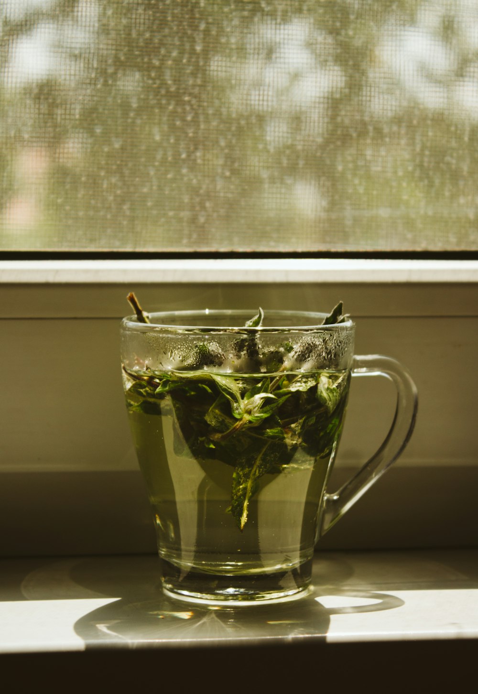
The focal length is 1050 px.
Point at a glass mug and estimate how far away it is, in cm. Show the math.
Pixel: (247, 443)
Endpoints: (233, 603), (252, 311)
Size in pixels = √((252 - 233)² + (603 - 311)²) = 293 px
Real size ≈ 10.6 cm
Distance from the camera = focal length · real size / size in pixels = 1050 · 10.6 / 293 = 38.0 cm
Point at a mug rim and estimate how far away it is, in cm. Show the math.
Pixel: (233, 328)
Endpoints: (121, 322), (354, 324)
Size in pixels = √((354 - 121)² + (324 - 322)²) = 233 px
Real size ≈ 8.6 cm
Distance from the camera = focal length · real size / size in pixels = 1050 · 8.6 / 233 = 38.8 cm
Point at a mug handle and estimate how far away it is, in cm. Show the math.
Pixel: (388, 444)
Endpoints: (320, 536), (402, 366)
Size in pixels = √((402 - 320)² + (536 - 366)²) = 189 px
Real size ≈ 7.4 cm
Distance from the camera = focal length · real size / size in pixels = 1050 · 7.4 / 189 = 41.1 cm
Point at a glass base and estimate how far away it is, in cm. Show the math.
Pixel: (235, 585)
Endpoints: (163, 585), (309, 585)
Size in pixels = 309 - 163 = 146 px
Real size ≈ 5.4 cm
Distance from the camera = focal length · real size / size in pixels = 1050 · 5.4 / 146 = 38.8 cm
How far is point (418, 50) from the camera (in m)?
0.478
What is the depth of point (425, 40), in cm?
47.8
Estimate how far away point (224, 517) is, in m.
0.379
